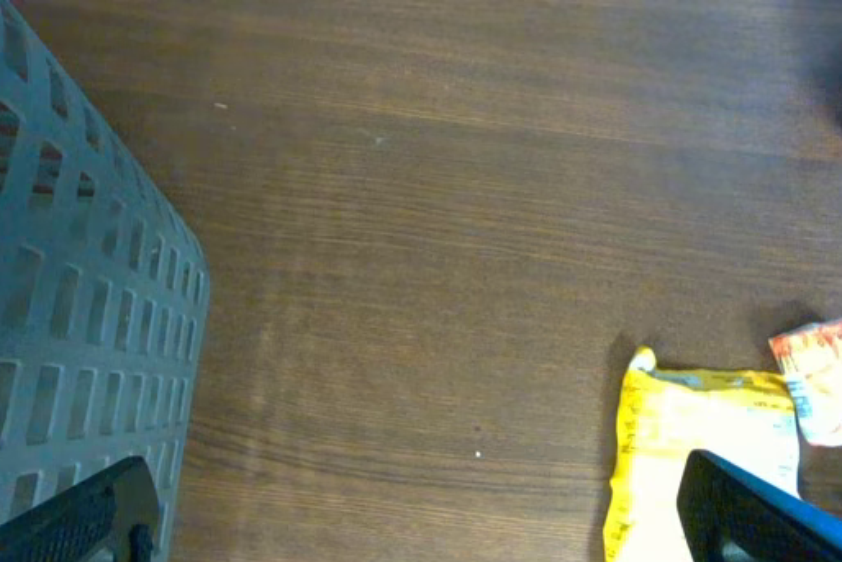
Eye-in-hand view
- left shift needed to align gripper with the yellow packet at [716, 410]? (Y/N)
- N
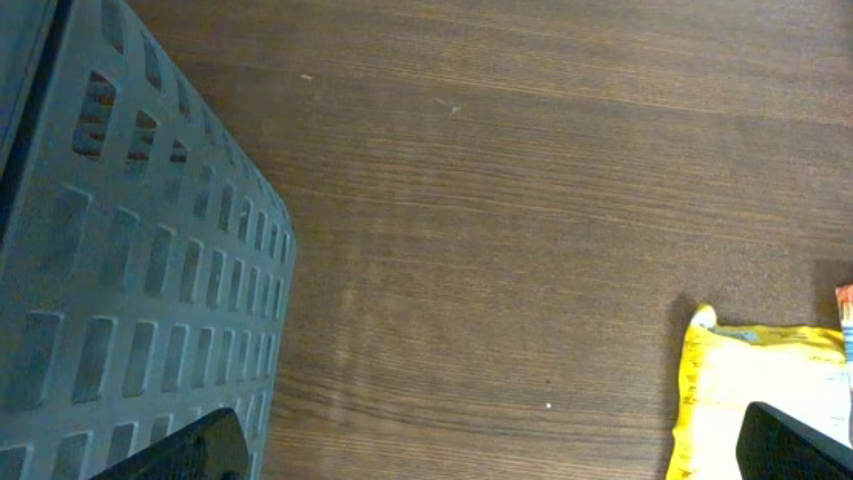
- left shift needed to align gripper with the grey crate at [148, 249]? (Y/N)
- Y
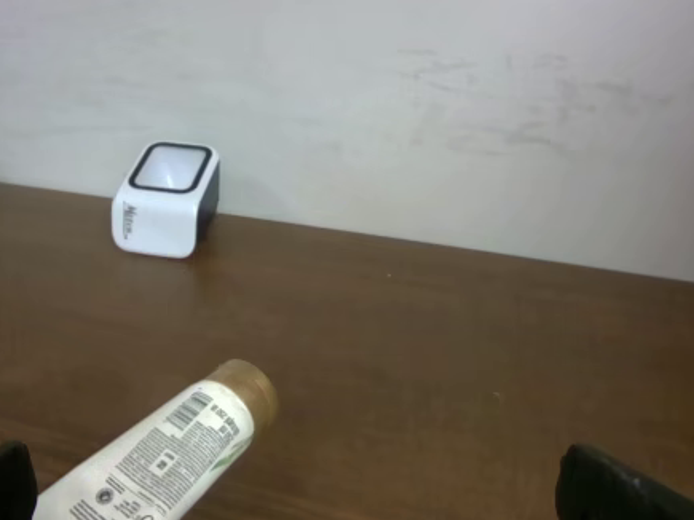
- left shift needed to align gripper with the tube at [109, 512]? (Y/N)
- Y
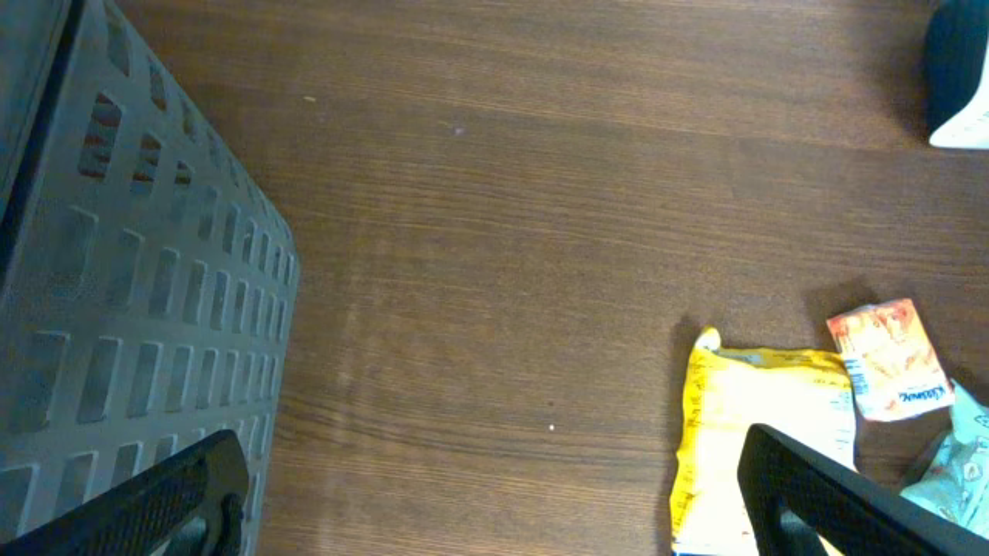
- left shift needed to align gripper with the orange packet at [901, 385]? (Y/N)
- N
